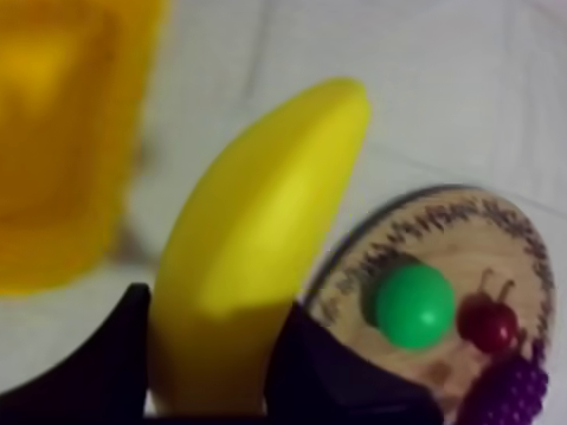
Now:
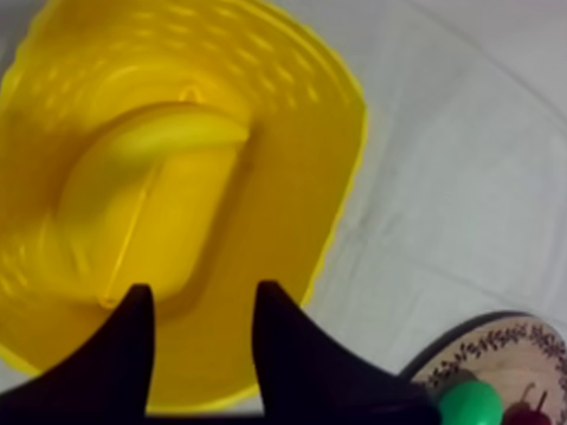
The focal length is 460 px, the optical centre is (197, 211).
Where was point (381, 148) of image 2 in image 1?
[258, 18]
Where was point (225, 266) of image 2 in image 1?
[95, 156]
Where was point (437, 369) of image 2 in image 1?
[368, 254]
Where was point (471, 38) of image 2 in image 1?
out of view
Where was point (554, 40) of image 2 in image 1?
out of view
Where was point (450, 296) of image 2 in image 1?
[371, 170]
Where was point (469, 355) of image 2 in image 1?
[407, 237]
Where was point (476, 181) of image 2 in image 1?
[383, 43]
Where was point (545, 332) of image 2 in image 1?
[501, 207]
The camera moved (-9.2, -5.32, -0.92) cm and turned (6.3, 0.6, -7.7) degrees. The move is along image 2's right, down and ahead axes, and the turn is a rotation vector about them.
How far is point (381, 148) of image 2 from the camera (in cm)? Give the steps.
Same point in image 1: (258, 18)
Lens distortion: too large to triangulate
Estimated depth ~ 35.7 cm
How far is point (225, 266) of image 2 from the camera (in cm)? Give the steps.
Same point in image 1: (95, 156)
Lens distortion: small
With the camera's turn undone = (95, 156) rotated by (-6.3, -0.6, 7.7) degrees = (96, 193)
Disparity in x = 96 - 225 = -129 px
Pixels from centre = 96 - 197 = -101 px
Depth = (focal length * move right - pixels from centre * move ahead) / disparity = (460 * (-9.2) - (-101) * (-0.92)) / (-129) = (-4232 - 92.92) / (-129) = -4324.92 / (-129) = 33.5 cm
